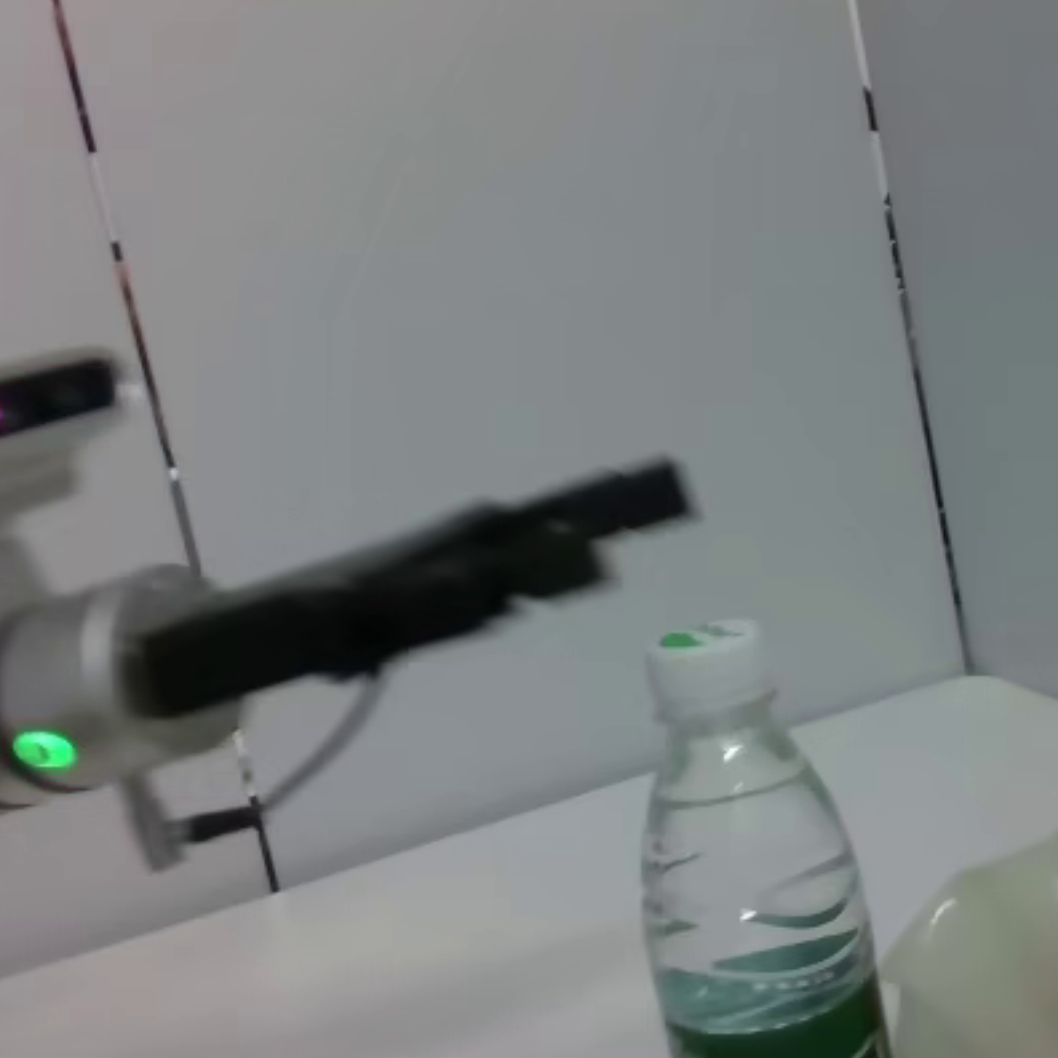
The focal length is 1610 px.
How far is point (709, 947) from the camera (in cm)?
41.8
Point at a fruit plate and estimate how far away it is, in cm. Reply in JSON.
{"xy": [1013, 968], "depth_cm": 52.7}
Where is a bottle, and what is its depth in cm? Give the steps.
Location: (760, 944)
Edges: (645, 880), (850, 848)
Span in the image = sqrt((850 - 645)^2 + (880 - 848)^2) = 207 px
Physical span: about 5.5 cm
Depth = focal length * physical span / span in the image = 1610 * 5.5 / 207 = 42.8 cm
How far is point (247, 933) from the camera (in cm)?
77.5
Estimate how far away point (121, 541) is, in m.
0.800
